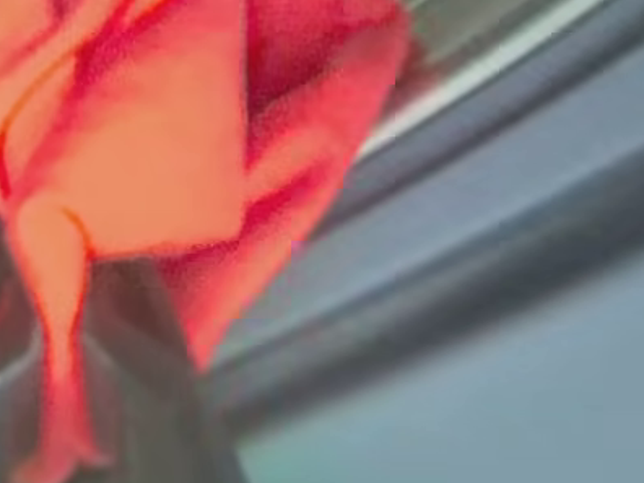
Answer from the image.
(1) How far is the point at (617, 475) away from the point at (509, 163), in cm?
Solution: 4.4 cm
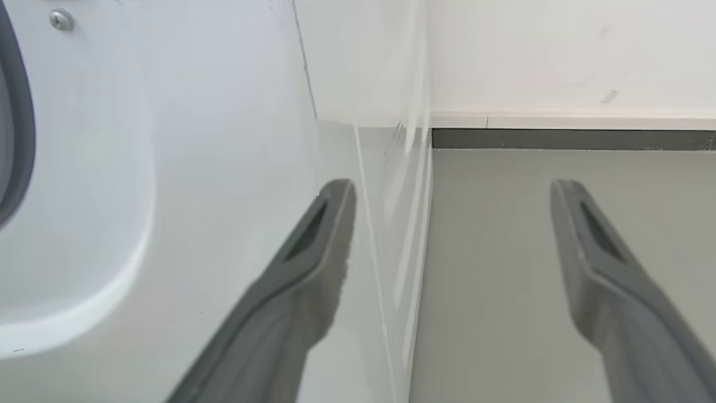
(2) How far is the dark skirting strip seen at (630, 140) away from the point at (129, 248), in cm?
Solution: 79.4 cm
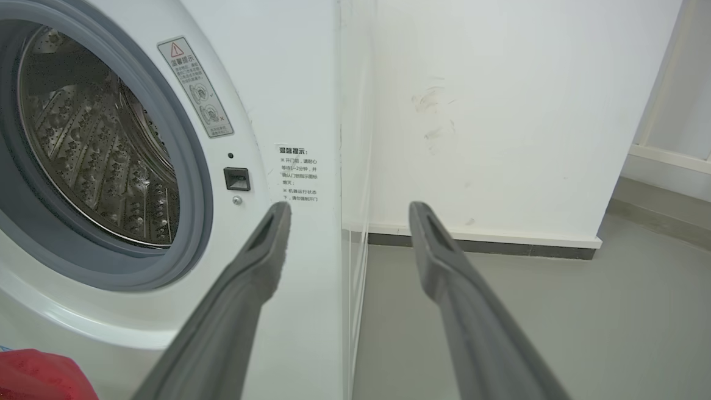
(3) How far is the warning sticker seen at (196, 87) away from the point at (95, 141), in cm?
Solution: 53.7 cm
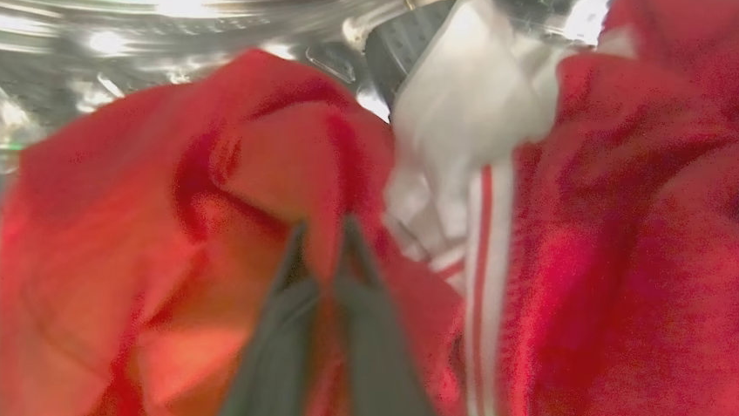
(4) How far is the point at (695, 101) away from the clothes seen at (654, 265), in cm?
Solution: 6.6 cm
